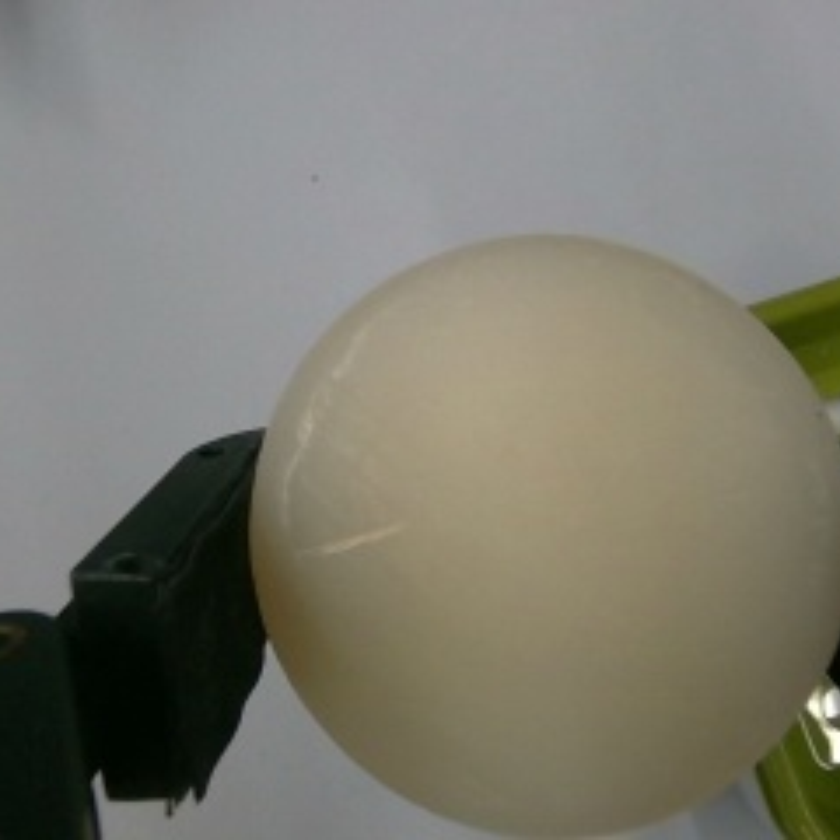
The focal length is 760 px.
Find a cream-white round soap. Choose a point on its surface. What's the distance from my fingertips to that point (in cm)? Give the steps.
Where the fingertips would meet: pixel (517, 463), depth ≈ 11.2 cm
Cream-white round soap: pixel (554, 523), depth ≈ 6.9 cm
Ahead = object depth - fingertip depth = 6.9 - 11.2 = -4.3 cm
Right of the fingertips ≈ 0.0 cm
Down from the fingertips ≈ 0.3 cm
Total distance = sqrt(ahead^2 + right^2 + down^2) = sqrt((-4.3)^2 + 0.0^2 + 0.3^2) = 4.3 cm
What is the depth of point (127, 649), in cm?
6.4
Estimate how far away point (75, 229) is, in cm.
23.5
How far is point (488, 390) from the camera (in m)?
0.070
